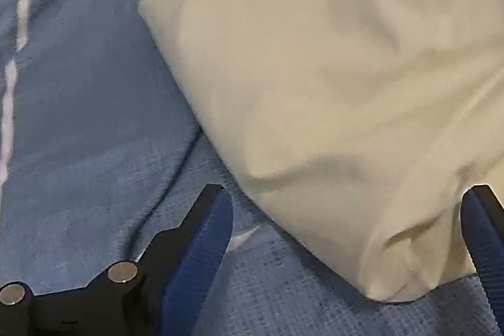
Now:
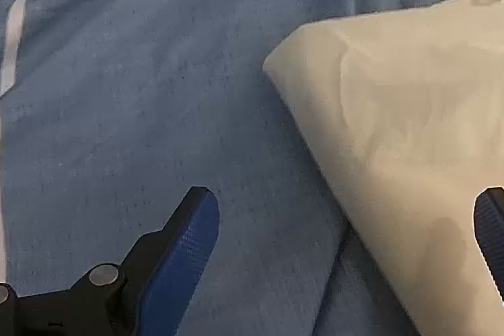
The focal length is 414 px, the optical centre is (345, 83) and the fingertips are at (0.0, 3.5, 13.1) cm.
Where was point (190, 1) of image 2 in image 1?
out of view
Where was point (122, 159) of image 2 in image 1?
[92, 72]
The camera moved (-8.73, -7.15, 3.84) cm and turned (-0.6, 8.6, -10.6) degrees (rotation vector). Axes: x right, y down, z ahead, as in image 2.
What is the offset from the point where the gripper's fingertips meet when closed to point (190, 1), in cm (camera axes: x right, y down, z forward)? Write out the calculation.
In image 1: out of view, so can't triangulate
Estimated depth ≈ 20.0 cm
Right of the camera ≈ -8.0 cm
Down from the camera ≈ -4.2 cm
From the fingertips = (right, down, depth) - fingertips = (-8.0, -4.2, 20.0) - (0.0, 3.5, 13.1) = (-8.0, -7.7, 6.9) cm
If I closed now, would that point be between the fingertips? no
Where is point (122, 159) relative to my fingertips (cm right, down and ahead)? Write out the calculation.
In image 1: (92, 72)
Lens distortion: too large to triangulate
Estimated depth ≈ 14.9 cm
Right of the camera ≈ -9.1 cm
Down from the camera ≈ 3.1 cm
From the fingertips = (right, down, depth) - fingertips = (-9.1, 3.1, 14.9) - (0.0, 3.5, 13.1) = (-9.1, -0.4, 1.8) cm
If I closed now, would that point be between the fingertips? no
